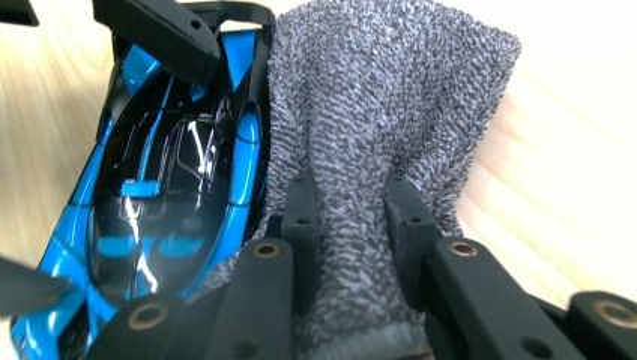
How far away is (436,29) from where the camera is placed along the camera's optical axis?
9.5 cm

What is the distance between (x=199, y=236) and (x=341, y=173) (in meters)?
0.05

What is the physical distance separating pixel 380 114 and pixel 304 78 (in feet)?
0.09

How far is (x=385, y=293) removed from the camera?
70 mm

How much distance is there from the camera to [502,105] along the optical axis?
0.14 m

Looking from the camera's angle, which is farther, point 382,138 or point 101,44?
point 101,44

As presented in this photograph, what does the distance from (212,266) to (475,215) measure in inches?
3.67

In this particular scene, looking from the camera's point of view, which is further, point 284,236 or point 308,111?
point 308,111

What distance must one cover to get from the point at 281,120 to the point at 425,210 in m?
0.05

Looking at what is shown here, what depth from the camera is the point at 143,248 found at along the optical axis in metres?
0.10

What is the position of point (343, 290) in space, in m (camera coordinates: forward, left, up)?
(0.069, -0.005, -0.023)

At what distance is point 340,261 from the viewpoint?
0.07m

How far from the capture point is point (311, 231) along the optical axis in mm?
68

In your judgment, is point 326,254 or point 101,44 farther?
point 101,44

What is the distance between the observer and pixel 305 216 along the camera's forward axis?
7.2 centimetres

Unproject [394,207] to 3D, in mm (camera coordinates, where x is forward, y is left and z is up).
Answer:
(76, -18, -7)

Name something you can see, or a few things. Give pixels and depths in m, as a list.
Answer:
- grey cloth (382, 113): 0.087 m

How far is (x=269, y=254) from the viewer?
0.07 m
